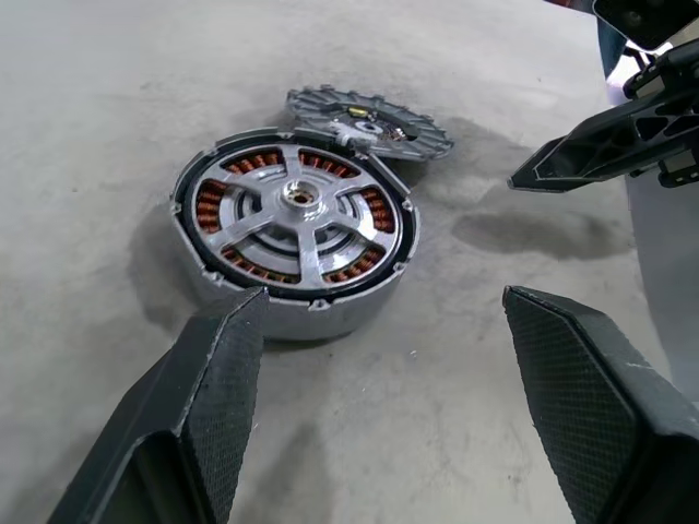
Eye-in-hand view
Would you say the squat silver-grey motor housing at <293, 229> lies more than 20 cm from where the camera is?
no
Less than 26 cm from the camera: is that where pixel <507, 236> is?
yes
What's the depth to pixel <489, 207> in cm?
21.6 cm
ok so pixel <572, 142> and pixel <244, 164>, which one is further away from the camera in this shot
pixel <572, 142>
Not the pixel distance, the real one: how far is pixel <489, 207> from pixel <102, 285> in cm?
17.2 cm
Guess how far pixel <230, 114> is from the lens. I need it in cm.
22.5 cm
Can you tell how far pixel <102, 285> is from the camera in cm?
14.3 cm
